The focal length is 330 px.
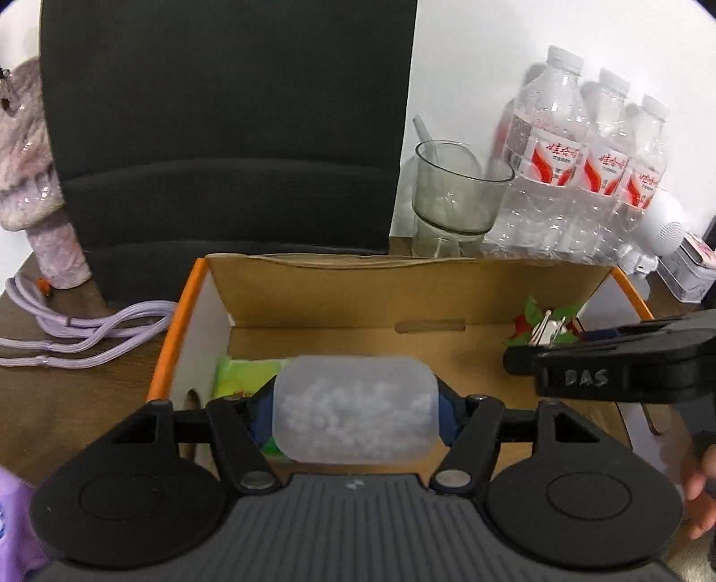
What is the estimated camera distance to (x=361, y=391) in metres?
0.118

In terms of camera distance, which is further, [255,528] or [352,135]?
[352,135]

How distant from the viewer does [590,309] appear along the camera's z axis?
248 mm

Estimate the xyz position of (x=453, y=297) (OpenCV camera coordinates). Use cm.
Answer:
(6.9, -0.2, 23.2)

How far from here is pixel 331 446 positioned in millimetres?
113

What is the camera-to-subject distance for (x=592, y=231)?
285 millimetres

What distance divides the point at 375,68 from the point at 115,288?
260mm

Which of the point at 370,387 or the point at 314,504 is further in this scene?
the point at 370,387

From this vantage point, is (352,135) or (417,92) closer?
(352,135)

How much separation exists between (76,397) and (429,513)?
0.268 metres

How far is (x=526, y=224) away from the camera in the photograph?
0.278m

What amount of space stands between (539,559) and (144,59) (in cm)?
24.9

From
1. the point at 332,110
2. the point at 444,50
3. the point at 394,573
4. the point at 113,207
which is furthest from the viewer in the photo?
the point at 444,50

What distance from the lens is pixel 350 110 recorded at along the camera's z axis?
0.515 ft

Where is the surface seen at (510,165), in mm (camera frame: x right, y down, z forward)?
(133, -116, 251)

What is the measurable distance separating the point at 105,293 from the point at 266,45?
0.792 feet

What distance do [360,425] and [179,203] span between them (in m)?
0.178

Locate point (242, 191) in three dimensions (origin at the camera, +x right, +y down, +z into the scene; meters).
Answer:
(-0.070, -0.067, 0.190)

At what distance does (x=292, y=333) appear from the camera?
24.3cm

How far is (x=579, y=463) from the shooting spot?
5.5 cm

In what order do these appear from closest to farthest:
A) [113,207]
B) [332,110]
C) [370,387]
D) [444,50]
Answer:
[370,387] < [332,110] < [113,207] < [444,50]

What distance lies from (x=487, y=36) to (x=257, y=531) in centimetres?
32.3

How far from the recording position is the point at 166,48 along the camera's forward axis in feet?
0.402
